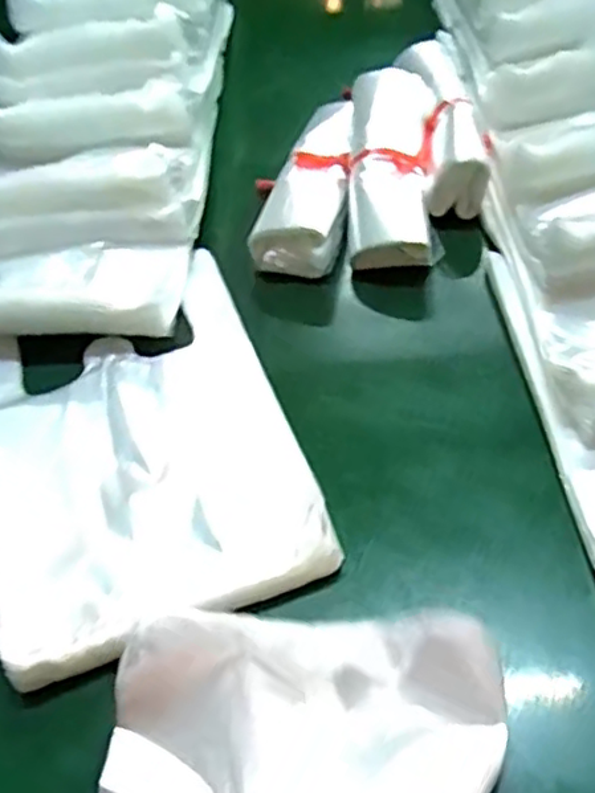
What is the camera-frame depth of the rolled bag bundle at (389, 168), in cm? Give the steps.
Edges: (388, 67), (395, 268)
Actual size across the view ≈ 16.8 cm
Size in the image = √((395 − 388)² + (268 − 67)²) = 201 px
Focal length ≈ 750 px
Depth = focal length × actual size ÷ size in the image = 750 × 16.8 ÷ 201 = 62.7 cm
